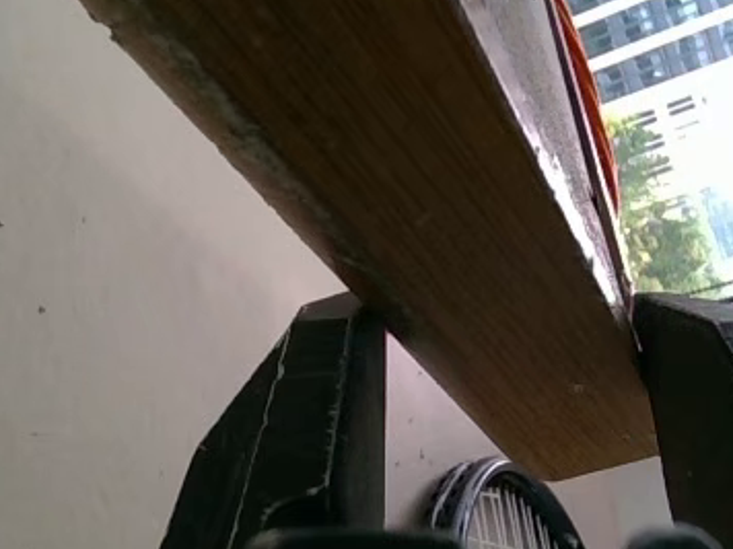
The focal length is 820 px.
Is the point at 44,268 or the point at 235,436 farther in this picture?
the point at 44,268

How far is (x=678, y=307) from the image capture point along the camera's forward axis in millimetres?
92

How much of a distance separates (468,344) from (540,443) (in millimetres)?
29

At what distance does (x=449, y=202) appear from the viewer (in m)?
0.079

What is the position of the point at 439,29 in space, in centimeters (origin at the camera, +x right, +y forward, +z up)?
(0.6, 6.8, 2.1)

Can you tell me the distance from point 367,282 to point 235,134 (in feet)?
0.071

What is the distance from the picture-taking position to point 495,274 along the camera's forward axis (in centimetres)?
8.7

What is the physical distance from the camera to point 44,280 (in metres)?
0.195

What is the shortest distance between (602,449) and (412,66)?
71mm

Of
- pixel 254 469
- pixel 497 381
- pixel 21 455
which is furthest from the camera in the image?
pixel 21 455

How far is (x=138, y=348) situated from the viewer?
21.2cm

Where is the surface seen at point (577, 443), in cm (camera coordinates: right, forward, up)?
(3.1, 11.5, -2.5)

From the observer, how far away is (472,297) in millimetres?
89

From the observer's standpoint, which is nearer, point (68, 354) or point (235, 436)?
point (235, 436)

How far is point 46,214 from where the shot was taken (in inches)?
8.03

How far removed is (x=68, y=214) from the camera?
210 millimetres

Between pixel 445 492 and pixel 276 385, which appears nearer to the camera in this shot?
pixel 276 385

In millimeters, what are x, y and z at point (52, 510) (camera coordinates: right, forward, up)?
(-64, 171, -49)

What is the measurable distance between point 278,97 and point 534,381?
52mm

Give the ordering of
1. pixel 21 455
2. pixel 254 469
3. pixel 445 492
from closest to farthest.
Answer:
pixel 254 469 → pixel 21 455 → pixel 445 492

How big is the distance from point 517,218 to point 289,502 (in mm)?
36

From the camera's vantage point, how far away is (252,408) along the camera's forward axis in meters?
0.076

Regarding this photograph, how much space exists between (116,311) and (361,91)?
6.09 inches
